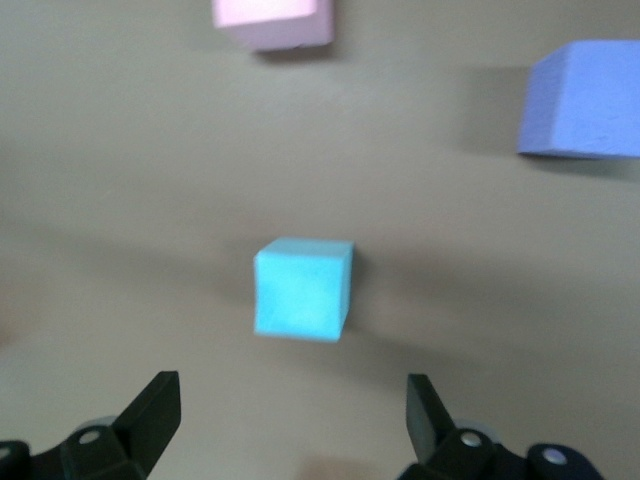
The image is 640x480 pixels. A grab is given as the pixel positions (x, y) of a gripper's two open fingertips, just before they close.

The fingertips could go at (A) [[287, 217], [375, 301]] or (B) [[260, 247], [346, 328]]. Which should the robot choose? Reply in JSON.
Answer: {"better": "B", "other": "slips"}

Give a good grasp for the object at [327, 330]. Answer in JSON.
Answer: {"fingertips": [[301, 338], [306, 225]]}

